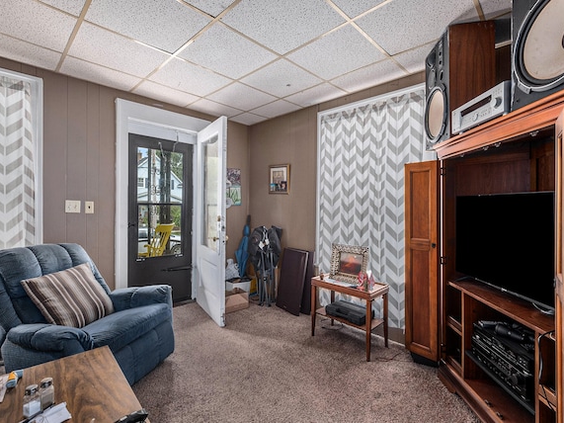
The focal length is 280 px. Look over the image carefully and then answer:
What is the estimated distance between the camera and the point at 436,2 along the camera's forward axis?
1725 mm

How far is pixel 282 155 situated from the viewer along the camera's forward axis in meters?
3.87

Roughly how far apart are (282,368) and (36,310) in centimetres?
182

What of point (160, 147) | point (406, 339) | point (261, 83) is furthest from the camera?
point (160, 147)

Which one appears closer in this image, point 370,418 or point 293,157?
point 370,418

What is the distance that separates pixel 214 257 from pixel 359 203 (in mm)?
1709

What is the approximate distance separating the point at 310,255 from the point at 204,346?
155 centimetres

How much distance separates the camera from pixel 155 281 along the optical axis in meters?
3.60

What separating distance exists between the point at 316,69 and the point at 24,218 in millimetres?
2981

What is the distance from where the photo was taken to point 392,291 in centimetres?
278

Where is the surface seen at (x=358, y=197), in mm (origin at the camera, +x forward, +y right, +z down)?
(3065, 827, -156)

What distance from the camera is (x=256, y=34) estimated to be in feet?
6.68

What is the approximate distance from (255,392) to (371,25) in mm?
2664

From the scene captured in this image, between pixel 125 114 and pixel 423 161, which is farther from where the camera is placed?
pixel 125 114

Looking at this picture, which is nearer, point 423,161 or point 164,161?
point 423,161

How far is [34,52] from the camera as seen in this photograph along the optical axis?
232cm

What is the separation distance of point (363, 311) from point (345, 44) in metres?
2.29

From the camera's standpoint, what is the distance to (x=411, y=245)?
232cm

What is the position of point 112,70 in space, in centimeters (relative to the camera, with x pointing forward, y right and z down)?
(263, -158, -131)

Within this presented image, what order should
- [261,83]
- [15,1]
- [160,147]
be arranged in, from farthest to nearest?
[160,147] → [261,83] → [15,1]

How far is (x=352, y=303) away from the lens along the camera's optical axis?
2817 millimetres

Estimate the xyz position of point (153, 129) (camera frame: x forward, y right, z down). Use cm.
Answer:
(354, -161, -102)

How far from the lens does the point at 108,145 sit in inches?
120
